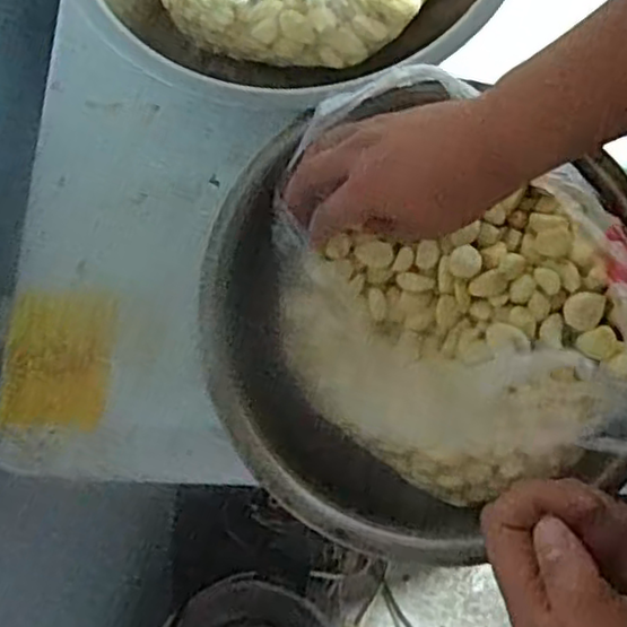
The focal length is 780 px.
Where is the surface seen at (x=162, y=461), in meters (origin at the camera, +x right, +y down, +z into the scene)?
(-0.115, 0.108, 0.636)

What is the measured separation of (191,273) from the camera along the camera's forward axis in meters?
0.654

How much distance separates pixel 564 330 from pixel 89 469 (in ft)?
1.220

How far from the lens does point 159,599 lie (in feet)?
3.682

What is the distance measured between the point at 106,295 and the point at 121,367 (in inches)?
2.39

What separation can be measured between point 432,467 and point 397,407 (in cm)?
4.6

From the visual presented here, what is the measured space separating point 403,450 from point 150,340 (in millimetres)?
237

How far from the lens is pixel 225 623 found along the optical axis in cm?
112.3

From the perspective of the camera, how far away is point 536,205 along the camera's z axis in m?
0.553

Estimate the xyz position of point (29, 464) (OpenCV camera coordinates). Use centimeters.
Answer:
(-21.4, 10.9, 63.7)

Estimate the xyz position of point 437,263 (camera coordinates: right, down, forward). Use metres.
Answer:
(0.089, -0.038, 0.545)

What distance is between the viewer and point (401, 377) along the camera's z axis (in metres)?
0.547

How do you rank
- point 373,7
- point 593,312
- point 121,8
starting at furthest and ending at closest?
point 121,8, point 373,7, point 593,312

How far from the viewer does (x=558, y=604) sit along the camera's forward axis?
336 millimetres

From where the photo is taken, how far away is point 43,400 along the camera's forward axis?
2.108 ft

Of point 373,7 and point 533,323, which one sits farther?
point 373,7

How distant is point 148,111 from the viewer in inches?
25.93

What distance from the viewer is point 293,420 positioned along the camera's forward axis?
559 millimetres

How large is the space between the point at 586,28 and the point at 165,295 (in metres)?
0.400

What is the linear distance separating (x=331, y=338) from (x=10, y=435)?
0.266 meters

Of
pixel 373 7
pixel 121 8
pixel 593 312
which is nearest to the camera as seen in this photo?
pixel 593 312

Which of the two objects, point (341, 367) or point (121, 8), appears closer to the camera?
point (341, 367)
